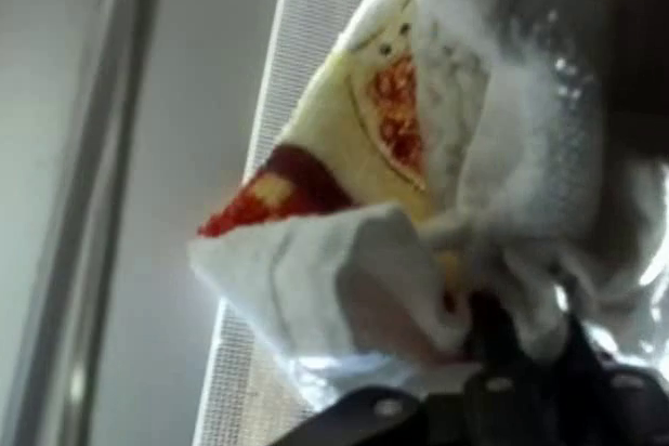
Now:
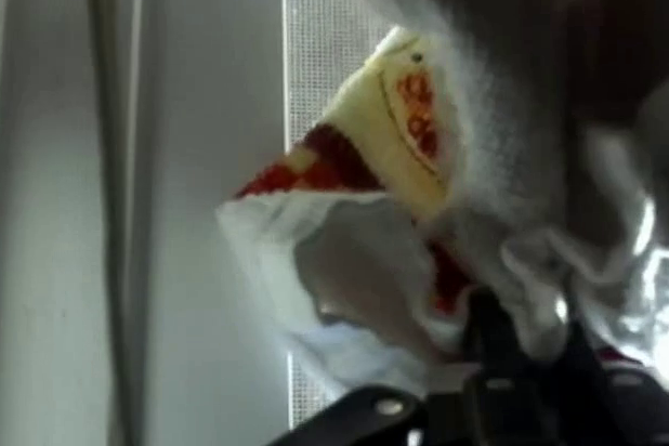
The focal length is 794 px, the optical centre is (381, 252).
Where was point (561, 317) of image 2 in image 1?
moved
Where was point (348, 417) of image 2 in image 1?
on the gripper
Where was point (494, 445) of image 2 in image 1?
on the gripper
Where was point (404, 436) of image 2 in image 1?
on the gripper
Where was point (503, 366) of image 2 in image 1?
on the gripper
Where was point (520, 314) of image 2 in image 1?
moved
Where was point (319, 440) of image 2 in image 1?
on the gripper
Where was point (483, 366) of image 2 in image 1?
on the gripper
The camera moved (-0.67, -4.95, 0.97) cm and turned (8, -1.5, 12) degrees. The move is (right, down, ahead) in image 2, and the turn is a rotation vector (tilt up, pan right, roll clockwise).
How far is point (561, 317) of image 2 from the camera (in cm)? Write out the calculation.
Match in image 1: it moved, so can't triangulate
Depth ≈ 14.4 cm
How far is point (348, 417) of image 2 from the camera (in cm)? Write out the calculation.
Match in image 1: it moves with the camera, so can't triangulate
Depth ≈ 11.7 cm
